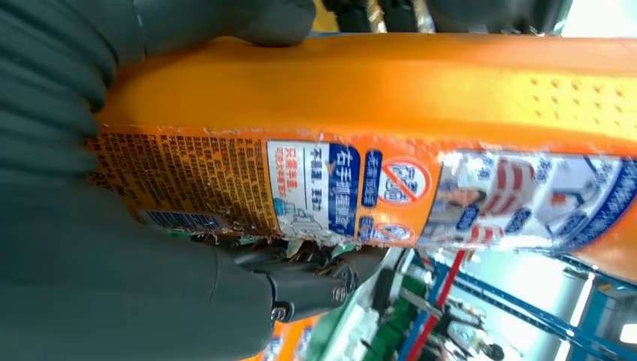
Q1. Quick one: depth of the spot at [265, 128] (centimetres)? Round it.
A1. 9cm

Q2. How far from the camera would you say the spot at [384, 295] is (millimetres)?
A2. 911mm

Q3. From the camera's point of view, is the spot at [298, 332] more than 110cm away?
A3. No

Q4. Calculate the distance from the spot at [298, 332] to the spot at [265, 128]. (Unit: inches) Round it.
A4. 16in

